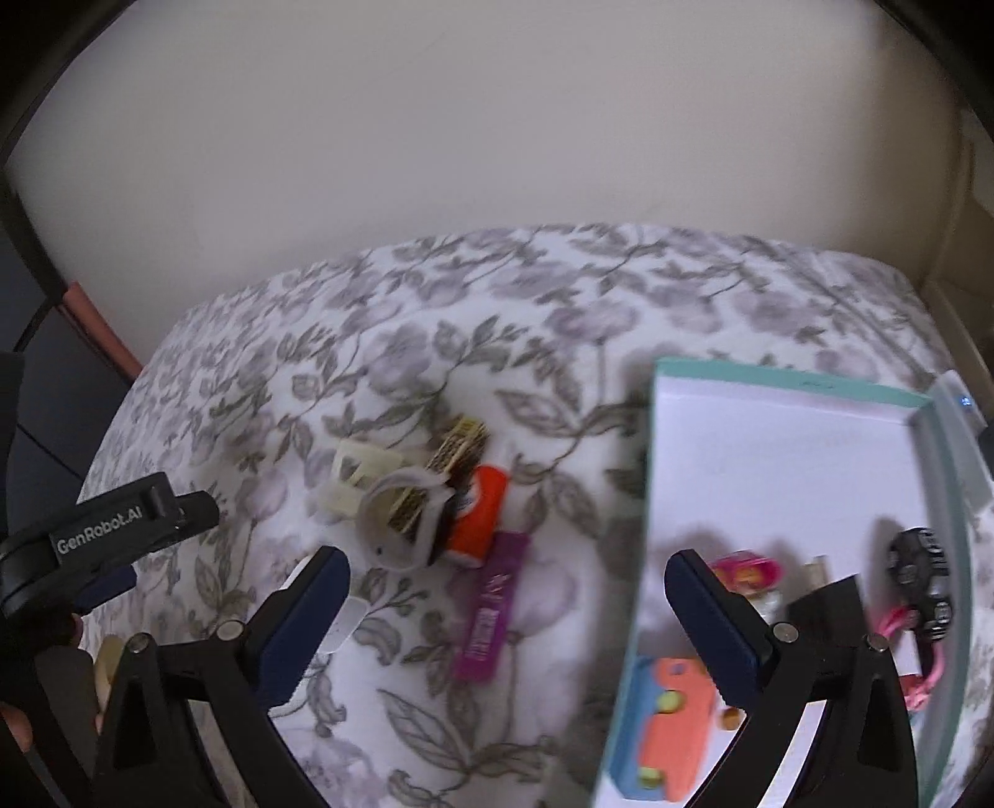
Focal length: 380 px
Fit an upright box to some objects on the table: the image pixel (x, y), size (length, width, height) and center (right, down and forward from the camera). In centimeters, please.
1. orange cylindrical container: [469, 543], [7.1, 1.8, 2.2], [-0.5, 5.2, 19.5] cm

